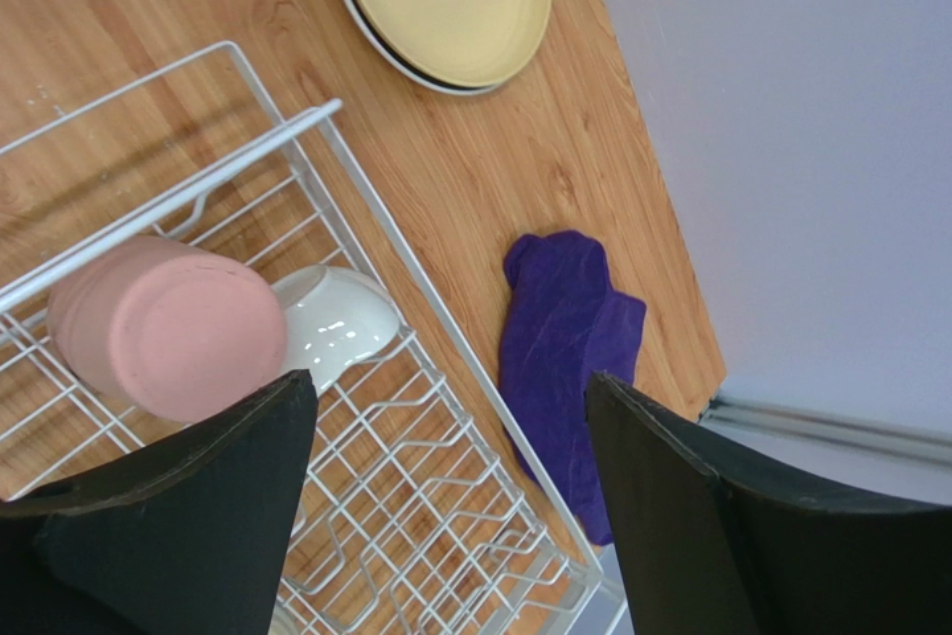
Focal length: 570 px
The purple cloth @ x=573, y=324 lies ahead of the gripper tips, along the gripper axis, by 257 mm.
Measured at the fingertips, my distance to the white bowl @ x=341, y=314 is 152 mm.
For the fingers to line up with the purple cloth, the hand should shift 113 mm to the right.
